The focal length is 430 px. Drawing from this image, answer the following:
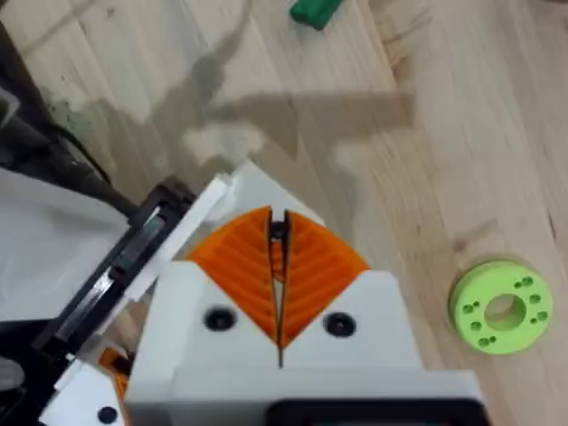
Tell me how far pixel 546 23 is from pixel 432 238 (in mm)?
206

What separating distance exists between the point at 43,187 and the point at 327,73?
267 mm

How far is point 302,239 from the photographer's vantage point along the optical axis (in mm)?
157

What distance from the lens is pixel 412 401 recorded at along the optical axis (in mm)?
89

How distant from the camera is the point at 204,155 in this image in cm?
38.2

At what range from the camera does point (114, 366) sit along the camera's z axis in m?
0.235

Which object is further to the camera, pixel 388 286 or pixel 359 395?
pixel 388 286

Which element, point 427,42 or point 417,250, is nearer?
point 427,42

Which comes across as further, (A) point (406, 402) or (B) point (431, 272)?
(B) point (431, 272)

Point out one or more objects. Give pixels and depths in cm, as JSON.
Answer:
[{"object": "disc", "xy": [499, 310], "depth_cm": 42.8}]

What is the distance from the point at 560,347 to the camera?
1.454ft

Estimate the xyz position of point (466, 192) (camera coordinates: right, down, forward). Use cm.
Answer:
(16.7, -1.9, 40.1)

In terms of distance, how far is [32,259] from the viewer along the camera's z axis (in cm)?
16.4

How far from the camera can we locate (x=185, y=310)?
11.7cm

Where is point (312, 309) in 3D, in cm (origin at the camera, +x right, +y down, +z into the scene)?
(0.8, 2.7, 12.0)

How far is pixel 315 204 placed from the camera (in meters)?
0.397

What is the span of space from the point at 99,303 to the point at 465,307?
0.342m

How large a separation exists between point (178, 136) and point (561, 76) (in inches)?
13.26
